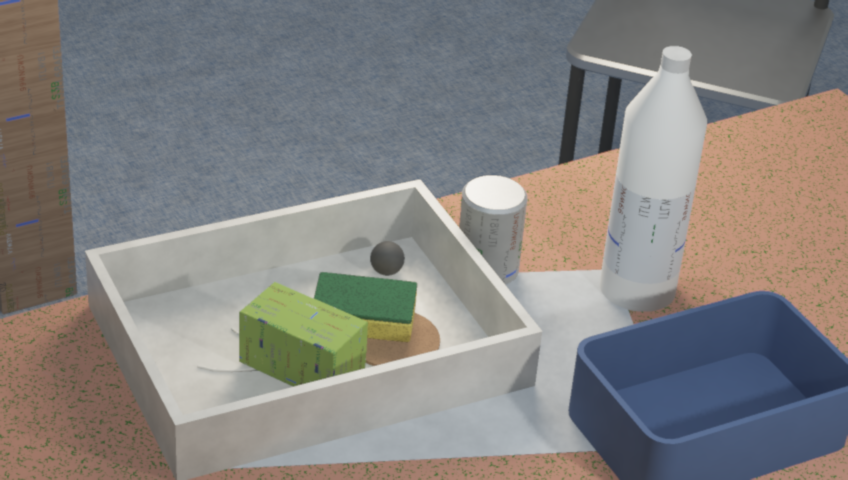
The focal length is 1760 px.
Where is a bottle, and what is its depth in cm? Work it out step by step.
Location: (654, 188)
Opposite edges: (616, 172), (695, 185)
Size in the image = √((695 − 616)² + (185 − 172)²) = 80 px
Physical size ≈ 8.6 cm
Depth = focal length × physical size / size in the image = 1760 × 8.6 / 80 = 189.2 cm
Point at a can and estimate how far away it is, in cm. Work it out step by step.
Location: (495, 222)
Opposite edges: (487, 262), (497, 176)
Size in the image = √((497 − 487)² + (262 − 176)²) = 87 px
Physical size ≈ 9.8 cm
Depth = focal length × physical size / size in the image = 1760 × 9.8 / 87 = 198.3 cm
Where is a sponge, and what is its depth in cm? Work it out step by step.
Location: (372, 302)
Opposite edges: (323, 302), (414, 312)
Size in the image = √((414 − 323)² + (312 − 302)²) = 92 px
Physical size ≈ 9.9 cm
Depth = focal length × physical size / size in the image = 1760 × 9.9 / 92 = 189.4 cm
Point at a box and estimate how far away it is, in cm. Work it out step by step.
Location: (299, 337)
Opposite edges: (239, 314), (363, 368)
Size in the image = √((363 − 239)² + (368 − 314)²) = 135 px
Physical size ≈ 14.2 cm
Depth = focal length × physical size / size in the image = 1760 × 14.2 / 135 = 185.1 cm
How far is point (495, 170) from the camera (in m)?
3.71
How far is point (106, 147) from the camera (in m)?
3.69
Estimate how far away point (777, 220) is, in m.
2.16
